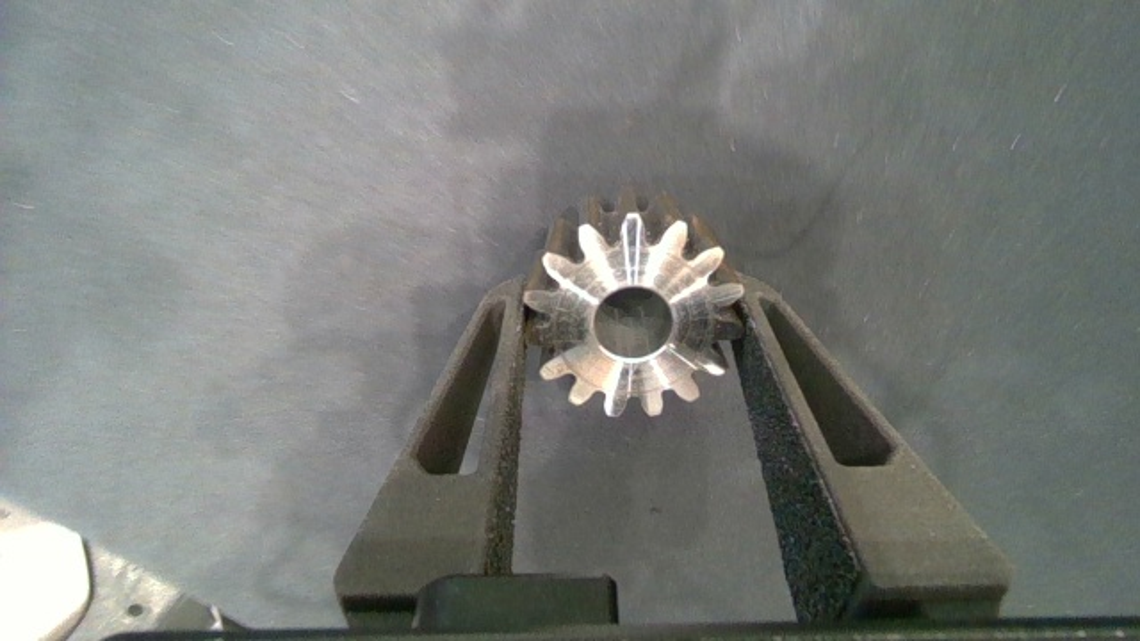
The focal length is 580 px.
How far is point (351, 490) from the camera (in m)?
0.175
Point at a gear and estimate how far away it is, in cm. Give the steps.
Position in the image: (631, 308)
Edges: (526, 292), (712, 332)
Size in pixels = √((712 − 526)² + (332 − 292)²) = 190 px
Actual size ≈ 3.5 cm
Distance from the camera = focal length × actual size / size in pixels = 580 × 3.5 / 190 = 10.7 cm
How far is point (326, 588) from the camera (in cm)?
19.4
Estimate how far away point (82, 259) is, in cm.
14.8
